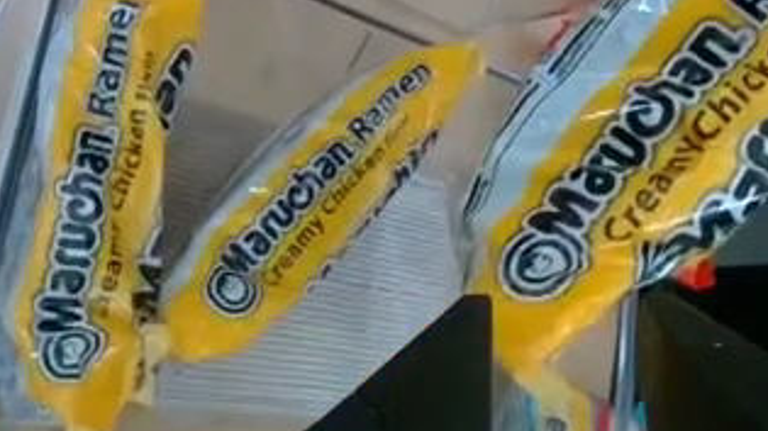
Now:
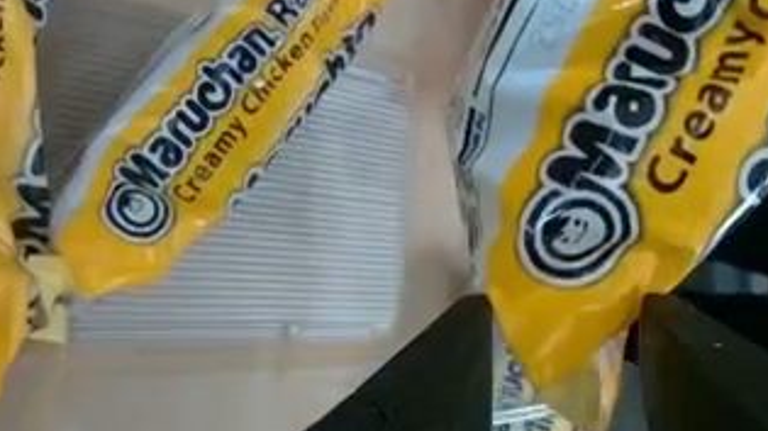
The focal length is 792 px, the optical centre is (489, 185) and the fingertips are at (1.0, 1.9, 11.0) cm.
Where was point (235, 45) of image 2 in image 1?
[320, 155]
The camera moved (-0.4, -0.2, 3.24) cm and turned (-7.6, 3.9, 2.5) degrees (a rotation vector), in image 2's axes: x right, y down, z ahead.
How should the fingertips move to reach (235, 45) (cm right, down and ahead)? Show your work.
In image 1: (320, 155)
Lens distortion: small
With the camera's turn undone = (320, 155) rotated by (7.6, -3.9, -2.5) degrees = (256, 56)
Parallax in x = 256 - 235 = 21 px
Pixels from centre = 256 - 489 = -233 px
Depth = (focal length * move right - pixels from centre * move ahead) / parallax = (792 * (-0.4) - (-233) * 3.24) / 21 = (-316.8 - (-754.92)) / 21 = 438.12 / 21 = 20.9 cm
Right of the camera = (x - centre x) * depth / focal length = (235 - 489) * 20.9 / 792 = -6.7 cm
Down from the camera = (y - centre y) * depth / focal length = (45 - 185) * 20.9 / 792 = -3.7 cm
From the fingertips = (right, down, depth) - fingertips = (-6.7, -3.7, 20.9) - (1.0, 1.9, 11.0) = (-7.7, -5.6, 9.9) cm
Between the fingers? no
